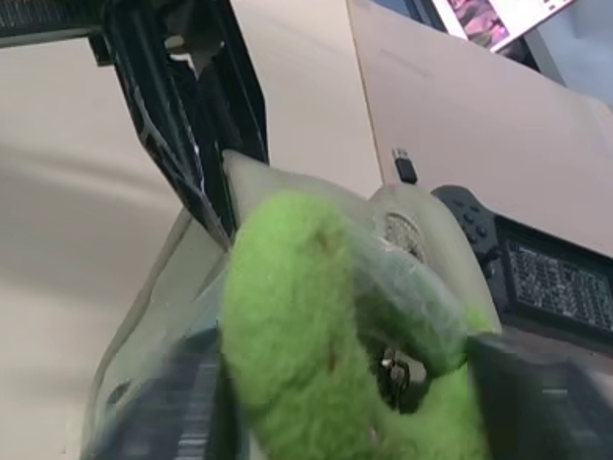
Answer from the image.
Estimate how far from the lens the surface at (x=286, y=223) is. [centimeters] Approximately 8.3 centimeters
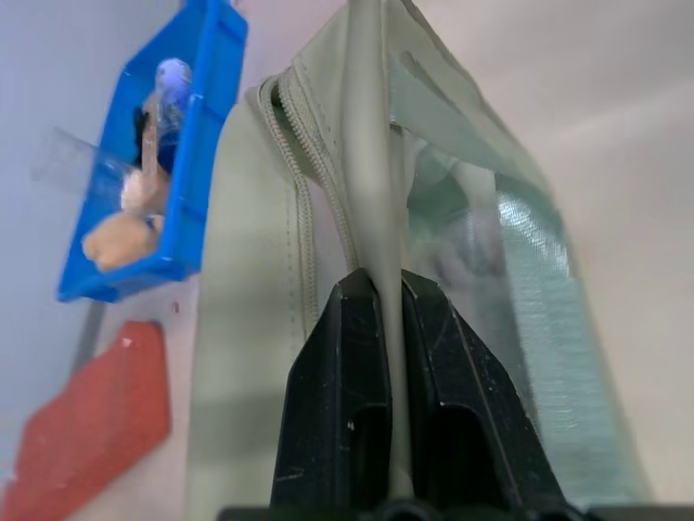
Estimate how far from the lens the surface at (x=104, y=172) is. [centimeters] Approximately 48.9 centimeters
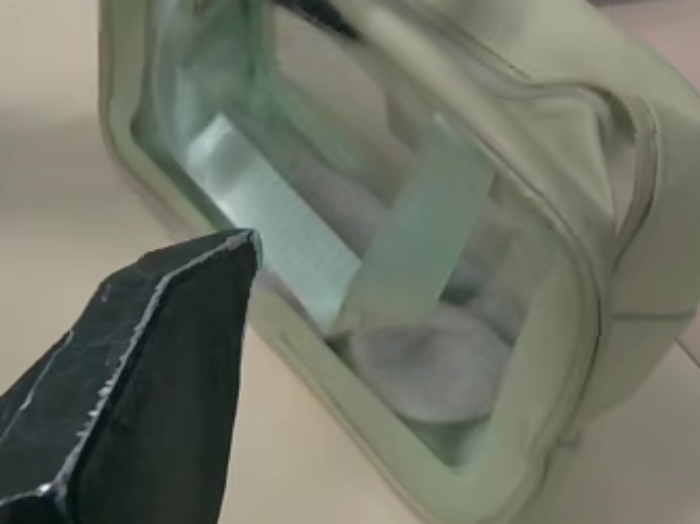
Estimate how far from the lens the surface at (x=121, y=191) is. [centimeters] Approximately 37.6 centimeters
